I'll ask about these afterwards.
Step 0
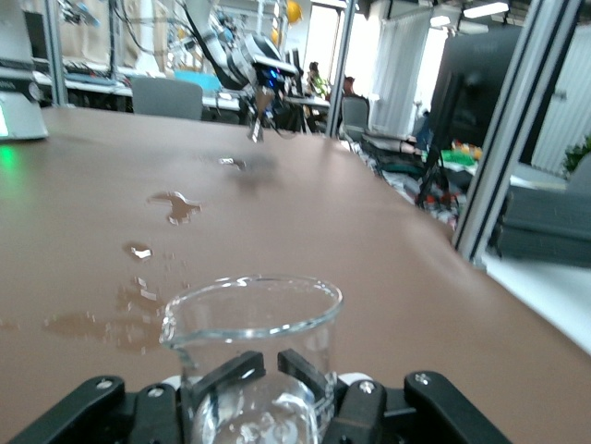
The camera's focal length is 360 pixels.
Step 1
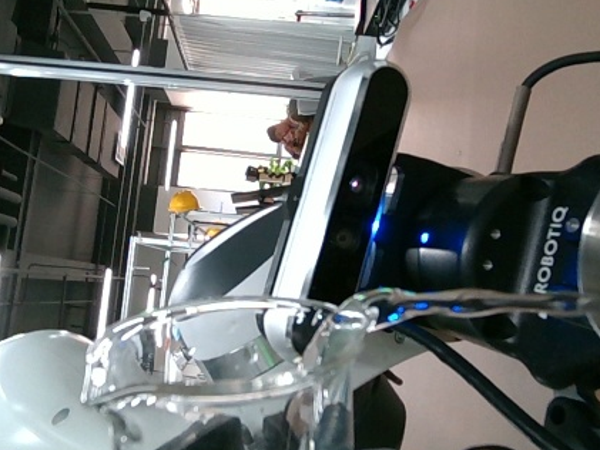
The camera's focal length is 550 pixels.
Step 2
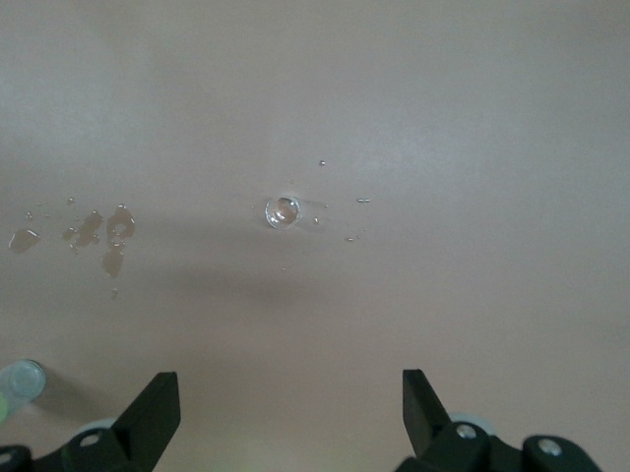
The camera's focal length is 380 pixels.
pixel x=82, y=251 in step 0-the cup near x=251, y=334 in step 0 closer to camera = the cup near x=251, y=334 in step 0
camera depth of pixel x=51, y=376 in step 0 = 11.5 in
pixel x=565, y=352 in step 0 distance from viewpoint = 16.3 in
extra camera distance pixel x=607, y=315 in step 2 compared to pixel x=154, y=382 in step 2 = 18.0 in
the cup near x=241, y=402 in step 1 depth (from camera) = 4.2 in
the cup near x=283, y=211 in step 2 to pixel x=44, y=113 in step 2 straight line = 16.5 in
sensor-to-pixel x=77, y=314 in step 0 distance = 14.3 in
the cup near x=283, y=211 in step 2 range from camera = 24.6 in
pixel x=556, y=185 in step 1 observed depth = 8.2 in
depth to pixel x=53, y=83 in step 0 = 58.5 in
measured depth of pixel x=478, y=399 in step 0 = 13.1 in
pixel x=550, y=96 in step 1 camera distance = 19.6 in
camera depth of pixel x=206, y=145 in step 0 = 45.8 in
